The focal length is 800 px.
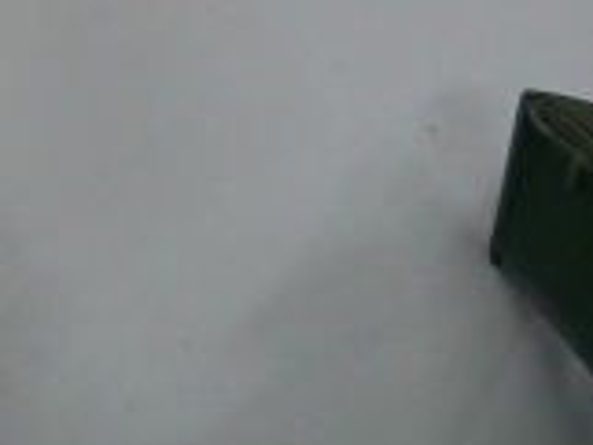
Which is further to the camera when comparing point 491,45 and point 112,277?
point 491,45

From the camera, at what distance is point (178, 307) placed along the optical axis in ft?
0.330

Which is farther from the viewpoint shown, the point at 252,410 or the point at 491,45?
the point at 491,45

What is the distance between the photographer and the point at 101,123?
0.107 meters

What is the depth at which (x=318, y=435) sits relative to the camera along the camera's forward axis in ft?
0.323

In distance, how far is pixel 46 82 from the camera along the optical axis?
108 millimetres

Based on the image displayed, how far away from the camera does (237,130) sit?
0.363 feet

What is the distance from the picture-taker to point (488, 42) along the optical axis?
4.84 inches

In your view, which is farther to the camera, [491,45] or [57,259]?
[491,45]

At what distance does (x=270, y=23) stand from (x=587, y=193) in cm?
5.3

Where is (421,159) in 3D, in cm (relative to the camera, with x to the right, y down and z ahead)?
(1.6, -0.9, 11.4)

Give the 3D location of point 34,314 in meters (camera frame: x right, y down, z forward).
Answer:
(-0.032, 0.012, 0.097)

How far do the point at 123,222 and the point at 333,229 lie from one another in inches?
1.08

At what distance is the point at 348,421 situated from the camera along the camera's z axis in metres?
0.100

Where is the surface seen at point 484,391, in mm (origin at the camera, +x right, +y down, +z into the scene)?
(21, 20, 104)

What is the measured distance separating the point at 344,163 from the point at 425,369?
0.028 metres

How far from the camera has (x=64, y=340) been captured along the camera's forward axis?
0.316 ft

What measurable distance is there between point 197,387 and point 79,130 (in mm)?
38

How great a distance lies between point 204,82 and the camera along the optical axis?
11.2cm

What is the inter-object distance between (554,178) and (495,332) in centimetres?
2.7
